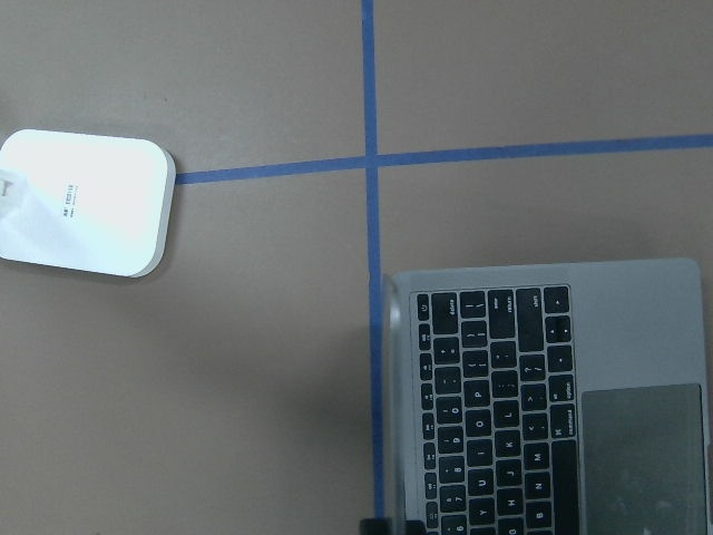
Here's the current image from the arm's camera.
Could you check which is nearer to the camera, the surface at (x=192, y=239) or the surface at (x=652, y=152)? the surface at (x=652, y=152)
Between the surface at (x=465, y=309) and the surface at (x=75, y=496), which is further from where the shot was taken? the surface at (x=75, y=496)
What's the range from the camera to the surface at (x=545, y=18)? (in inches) 15.6 in
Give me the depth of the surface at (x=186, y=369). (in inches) 17.5 in
